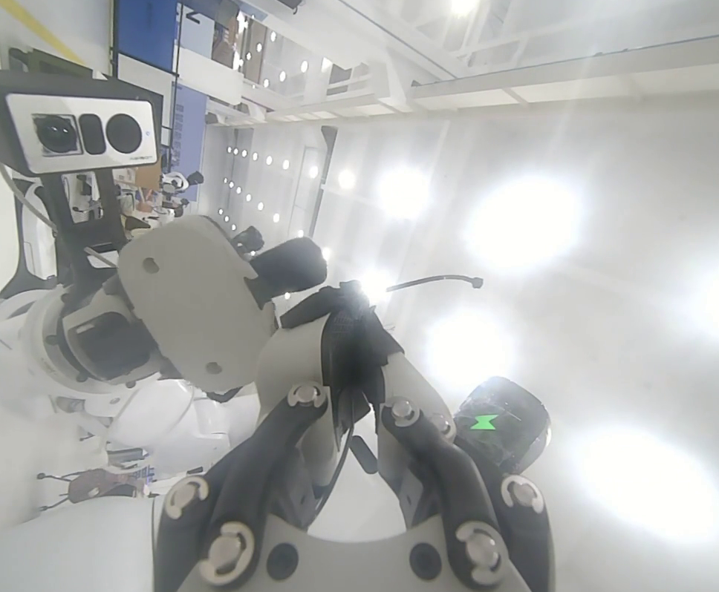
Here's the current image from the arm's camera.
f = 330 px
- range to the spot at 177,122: 18.8 ft.
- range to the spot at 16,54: 6.8 ft.
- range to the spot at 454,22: 15.1 ft.
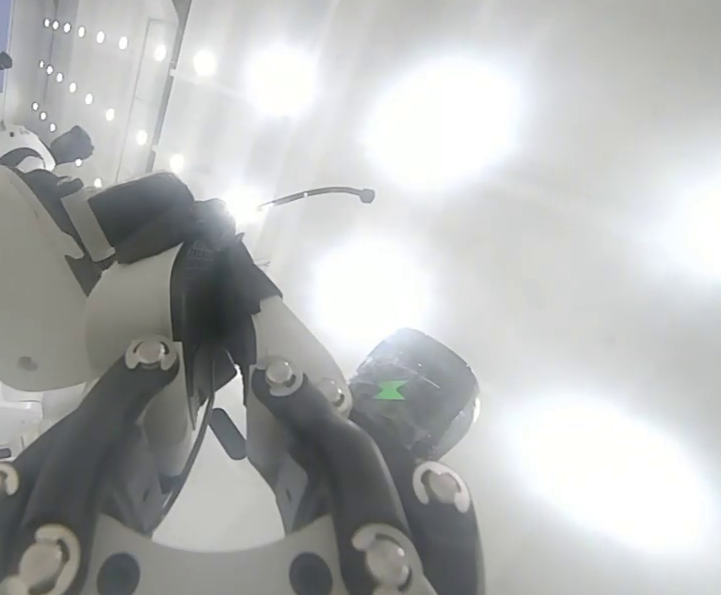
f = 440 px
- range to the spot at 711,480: 12.0 ft.
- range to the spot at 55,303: 0.4 ft.
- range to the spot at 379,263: 14.8 ft.
